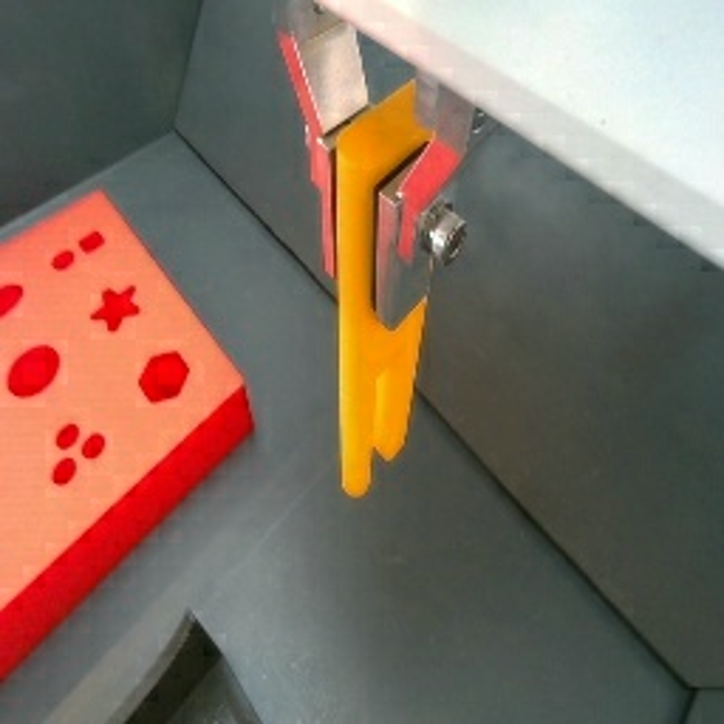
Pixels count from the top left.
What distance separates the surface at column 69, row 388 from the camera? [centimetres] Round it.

31 centimetres

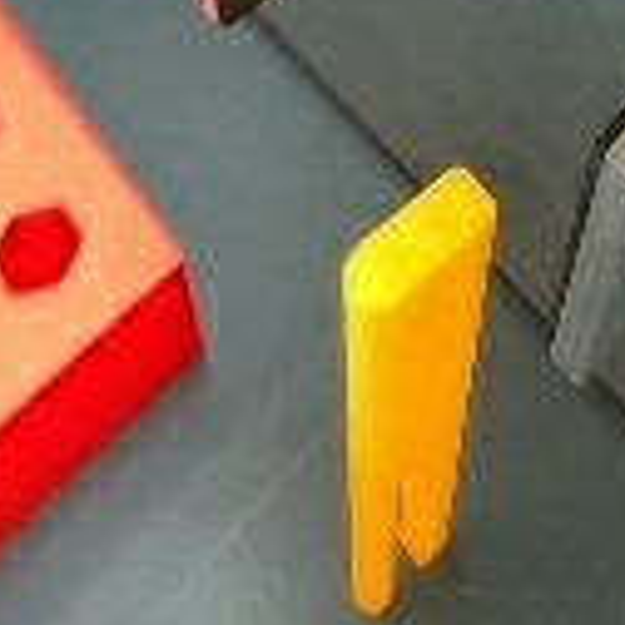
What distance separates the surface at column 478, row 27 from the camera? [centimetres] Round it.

35 centimetres

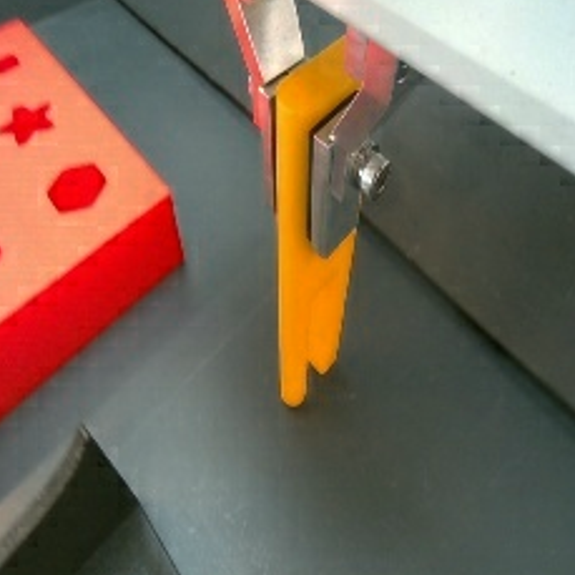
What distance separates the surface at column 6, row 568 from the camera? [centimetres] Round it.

15 centimetres

